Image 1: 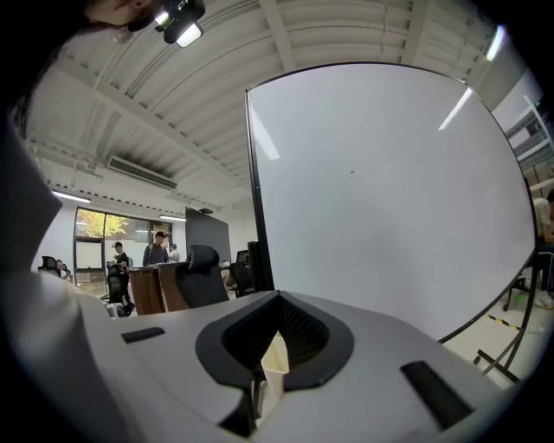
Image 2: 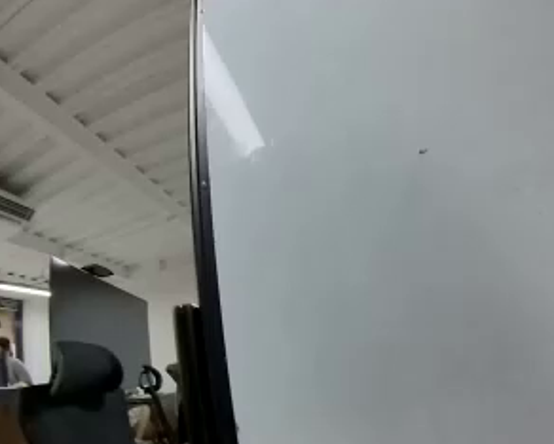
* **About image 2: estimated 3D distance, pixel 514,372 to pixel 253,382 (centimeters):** 20.6
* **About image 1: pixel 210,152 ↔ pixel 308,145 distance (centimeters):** 240.2
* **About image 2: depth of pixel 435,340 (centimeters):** 18.1
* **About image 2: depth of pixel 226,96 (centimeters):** 32.9
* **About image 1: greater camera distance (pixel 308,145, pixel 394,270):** pixel 308,145
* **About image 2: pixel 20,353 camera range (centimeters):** 271.3
